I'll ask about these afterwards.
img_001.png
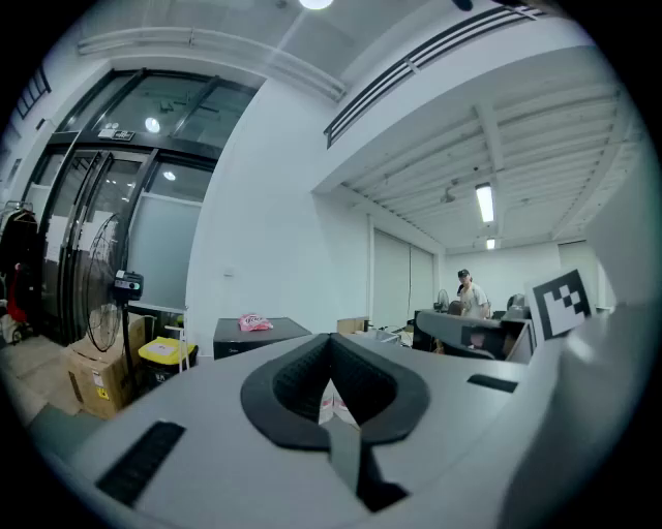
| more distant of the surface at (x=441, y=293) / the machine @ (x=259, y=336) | The surface at (x=441, y=293) |
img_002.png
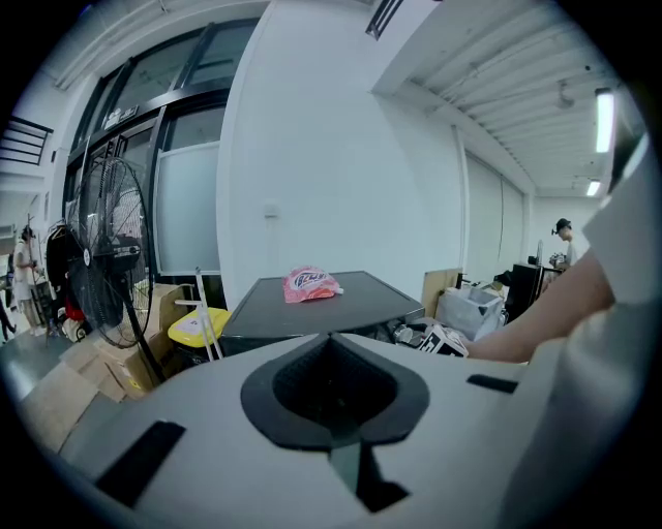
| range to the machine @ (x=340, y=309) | 0.45 m |
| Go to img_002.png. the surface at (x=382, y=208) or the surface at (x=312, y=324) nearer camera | The surface at (x=312, y=324) |
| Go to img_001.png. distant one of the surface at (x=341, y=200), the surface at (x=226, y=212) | The surface at (x=341, y=200) |
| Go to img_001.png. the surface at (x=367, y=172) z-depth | 1.84 m |
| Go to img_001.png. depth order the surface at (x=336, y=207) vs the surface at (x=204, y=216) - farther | The surface at (x=336, y=207) |
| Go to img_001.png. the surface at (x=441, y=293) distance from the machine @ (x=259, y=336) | 3.65 m |
